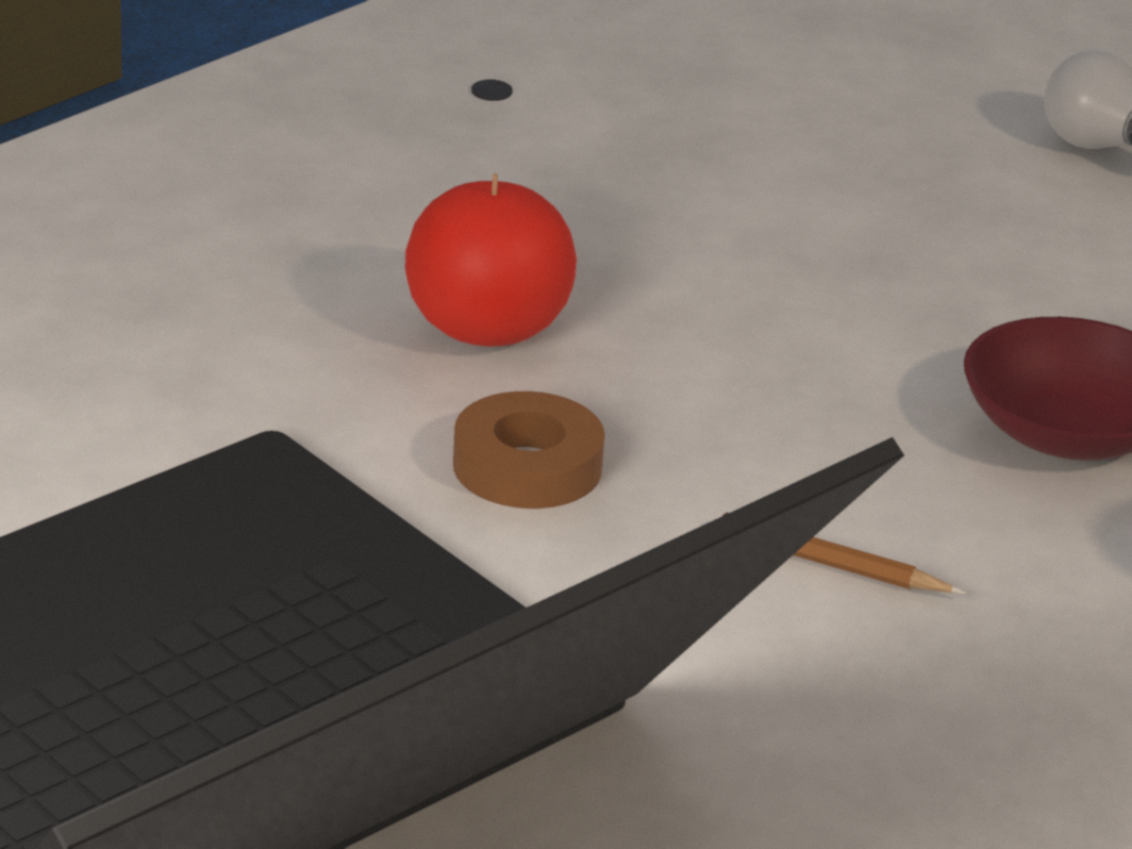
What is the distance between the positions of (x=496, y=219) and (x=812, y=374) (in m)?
0.168

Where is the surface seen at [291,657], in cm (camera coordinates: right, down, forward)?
(-11.0, 9.4, 132.9)

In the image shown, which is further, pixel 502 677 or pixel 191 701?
pixel 191 701

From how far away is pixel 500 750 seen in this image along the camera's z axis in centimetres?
125.9

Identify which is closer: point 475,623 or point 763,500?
point 763,500

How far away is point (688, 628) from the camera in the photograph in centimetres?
124.6

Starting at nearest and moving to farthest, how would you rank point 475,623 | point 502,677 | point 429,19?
point 502,677
point 475,623
point 429,19

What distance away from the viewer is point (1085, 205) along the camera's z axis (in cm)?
171.6

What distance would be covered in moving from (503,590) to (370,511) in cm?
7.9

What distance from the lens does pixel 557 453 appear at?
1454mm

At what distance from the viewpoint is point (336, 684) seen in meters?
1.314

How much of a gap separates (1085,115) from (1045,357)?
0.750 feet

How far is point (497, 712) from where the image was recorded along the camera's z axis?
3.844 ft

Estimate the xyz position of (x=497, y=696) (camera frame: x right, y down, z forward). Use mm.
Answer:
(-24, 94, 1139)

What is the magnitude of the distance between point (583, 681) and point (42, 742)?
216mm

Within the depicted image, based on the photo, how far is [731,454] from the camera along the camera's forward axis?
149.6 centimetres

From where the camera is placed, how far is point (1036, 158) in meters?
1.757

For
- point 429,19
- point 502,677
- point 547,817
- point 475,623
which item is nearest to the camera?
point 502,677

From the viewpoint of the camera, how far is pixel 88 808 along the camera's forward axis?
1242 mm

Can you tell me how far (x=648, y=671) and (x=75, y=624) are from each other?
0.236 meters

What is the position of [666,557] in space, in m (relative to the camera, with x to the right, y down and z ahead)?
(0.033, 0.044, 1.095)

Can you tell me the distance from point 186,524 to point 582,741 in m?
0.208

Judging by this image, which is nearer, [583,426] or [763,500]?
[763,500]
